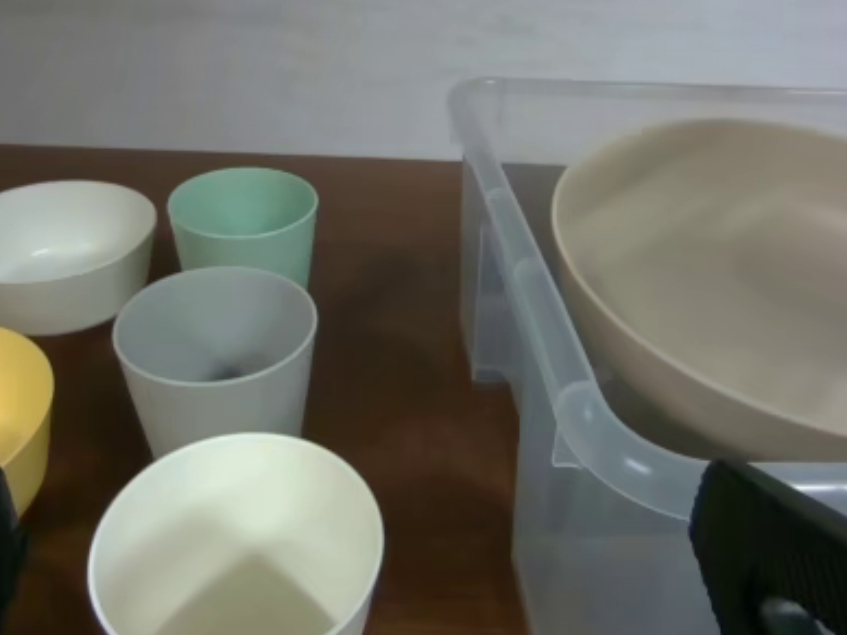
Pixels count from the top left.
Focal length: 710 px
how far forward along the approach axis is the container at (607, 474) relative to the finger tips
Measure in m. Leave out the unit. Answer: 0.038
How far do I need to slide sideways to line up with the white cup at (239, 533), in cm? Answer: left by 4.1
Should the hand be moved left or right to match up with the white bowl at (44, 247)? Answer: left
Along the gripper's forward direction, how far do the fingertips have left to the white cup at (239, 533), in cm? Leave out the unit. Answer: 9.6
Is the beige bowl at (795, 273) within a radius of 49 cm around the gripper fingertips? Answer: yes
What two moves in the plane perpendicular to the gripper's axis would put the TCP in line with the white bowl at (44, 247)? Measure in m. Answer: left by 0.205 and down by 0.125
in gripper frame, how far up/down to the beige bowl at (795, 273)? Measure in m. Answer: down by 0.094
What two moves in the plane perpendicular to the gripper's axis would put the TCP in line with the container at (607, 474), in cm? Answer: right by 5.0 and down by 3.2
